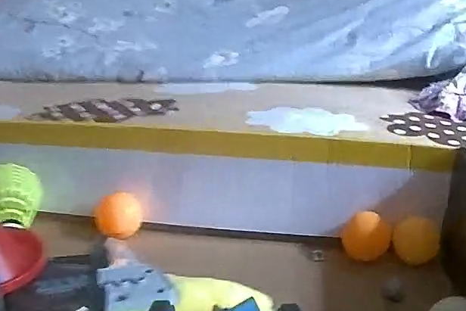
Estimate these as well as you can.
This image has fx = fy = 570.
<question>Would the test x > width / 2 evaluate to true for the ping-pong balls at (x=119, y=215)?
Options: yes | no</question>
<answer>no</answer>
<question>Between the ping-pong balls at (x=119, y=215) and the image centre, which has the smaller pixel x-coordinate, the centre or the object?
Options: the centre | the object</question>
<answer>the object</answer>
